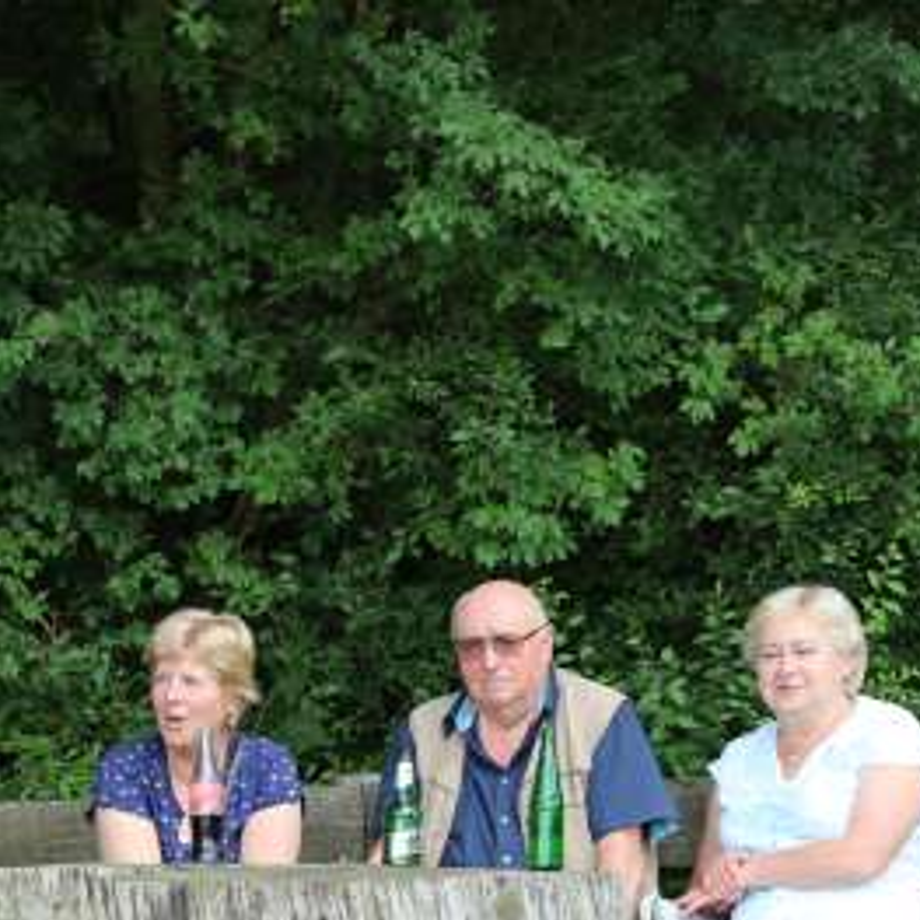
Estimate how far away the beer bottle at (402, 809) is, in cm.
579.7
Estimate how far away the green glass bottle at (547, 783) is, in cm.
565.2
